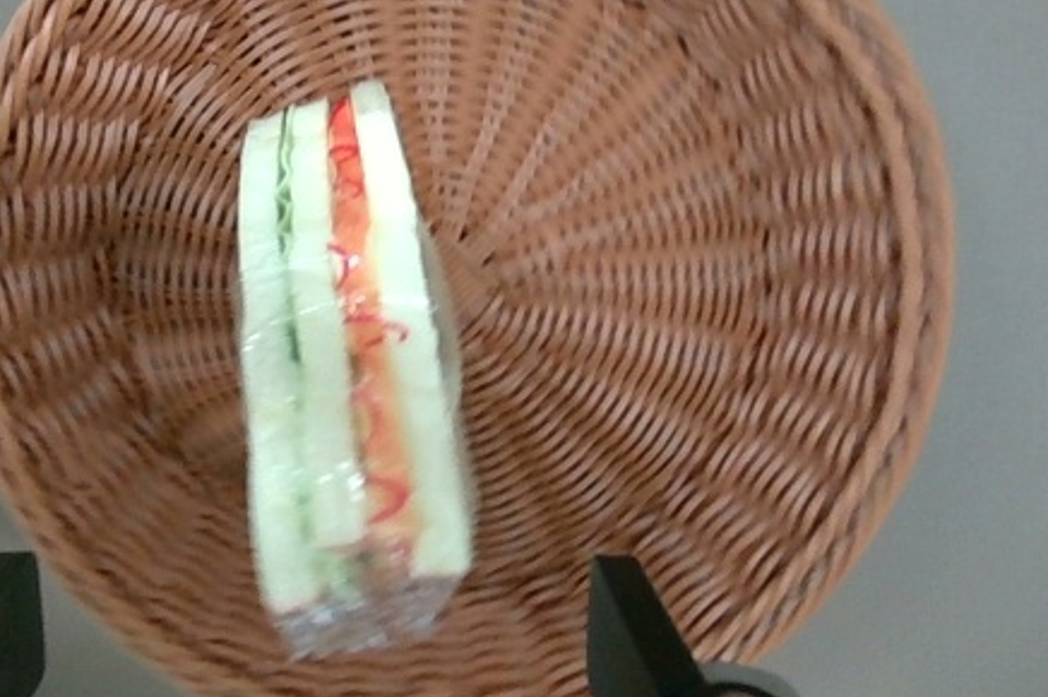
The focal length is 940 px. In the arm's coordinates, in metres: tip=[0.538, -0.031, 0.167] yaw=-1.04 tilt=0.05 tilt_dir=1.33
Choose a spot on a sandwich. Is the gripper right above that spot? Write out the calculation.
Sandwich: at (349, 359)
Going straight down, the gripper lands at: (345, 472)
Offset right in the image ~ -0.001 m
Offset up in the image ~ 0.022 m
Image right, in the arm's axes = (cos(yaw), sin(yaw)) = (cos(-1.04), sin(-1.04)) = (0.506, -0.862)
Image up, in the arm's axes = (-sin(yaw), cos(yaw)) = (0.862, 0.506)
Move = offset right * image right + offset up * image up = -0.001 * (0.506, -0.862) + 0.022 * (0.862, 0.506) = (0.018, 0.012) m
Target = tip + move = (0.538, -0.031) + (0.018, 0.012) = (0.556, -0.019) m
Distance to move = sqrt(0.018**2 + 0.012**2) = 0.022 m
Lined up (within 0.02 m)? 0.022 >= 0.02, so no
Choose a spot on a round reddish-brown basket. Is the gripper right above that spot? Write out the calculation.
Round reddish-brown basket: at (698, 164)
Going straight down, the gripper lands at: (345, 472)
Offset right in the image ~ 0.106 m
Offset up in the image ~ 0.069 m
Image right, in the arm's axes = (cos(yaw), sin(yaw)) = (cos(-1.04), sin(-1.04)) = (0.506, -0.862)
Image up, in the arm's axes = (-sin(yaw), cos(yaw)) = (0.862, 0.506)
Move = offset right * image right + offset up * image up = 0.106 * (0.506, -0.862) + 0.069 * (0.862, 0.506) = (0.113, -0.056) m
Target = tip + move = (0.538, -0.031) + (0.113, -0.056) = (0.651, -0.087) m
Distance to move = sqrt(0.113**2 + (-0.056)**2) = 0.126 m
Lined up (within 0.02 m)? 0.126 >= 0.02, so no
